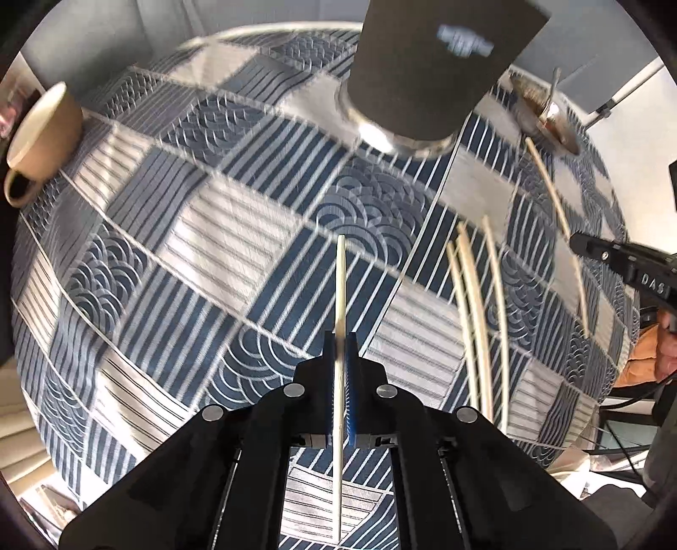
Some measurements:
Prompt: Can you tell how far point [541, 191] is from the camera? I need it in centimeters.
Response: around 24 centimeters

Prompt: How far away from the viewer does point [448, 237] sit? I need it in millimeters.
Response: around 199 millimeters

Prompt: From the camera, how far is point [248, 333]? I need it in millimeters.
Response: around 162 millimeters

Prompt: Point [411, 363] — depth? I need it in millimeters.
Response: around 177 millimeters

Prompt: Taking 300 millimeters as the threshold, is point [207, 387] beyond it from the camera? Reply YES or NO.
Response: NO

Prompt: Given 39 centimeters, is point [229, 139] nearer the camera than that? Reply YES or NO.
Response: YES

